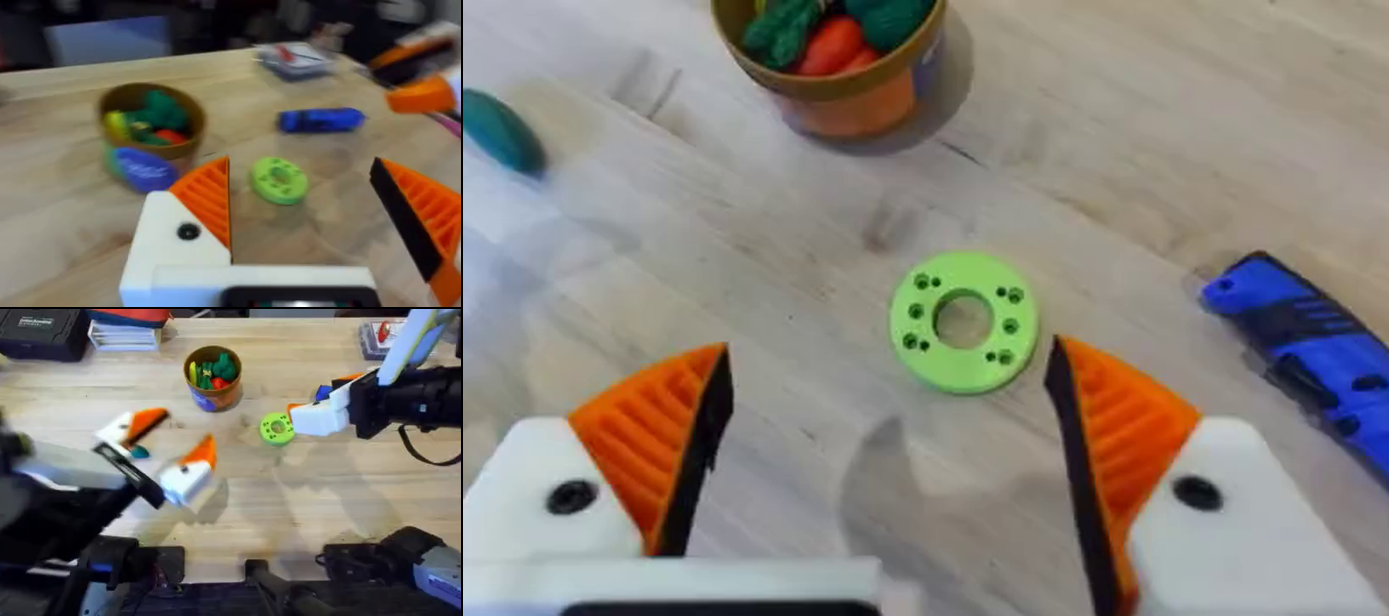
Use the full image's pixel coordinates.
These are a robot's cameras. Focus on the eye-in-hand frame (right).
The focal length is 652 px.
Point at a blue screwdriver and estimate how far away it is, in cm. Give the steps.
Position in the image: (1342, 378)
Edges: (1314, 415), (1382, 342)
Size in pixels = √((1382 - 1314)² + (415 - 342)²) = 100 px
True size ≈ 5.0 cm
Depth = focal length · true size / size in pixels = 652 · 5.0 / 100 = 32.6 cm
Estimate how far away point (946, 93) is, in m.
0.449
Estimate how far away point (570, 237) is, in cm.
46.8
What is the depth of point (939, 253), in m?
0.426
